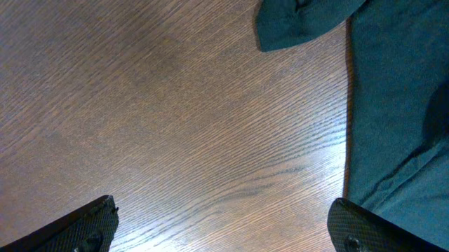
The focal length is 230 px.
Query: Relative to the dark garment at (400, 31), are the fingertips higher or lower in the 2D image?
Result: The fingertips are lower in the 2D image.
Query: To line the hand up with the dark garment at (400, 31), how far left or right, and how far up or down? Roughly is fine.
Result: Slide 6 in right and 3 in up.
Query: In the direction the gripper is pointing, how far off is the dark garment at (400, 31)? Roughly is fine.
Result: 5 in.
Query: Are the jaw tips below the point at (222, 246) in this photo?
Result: No.
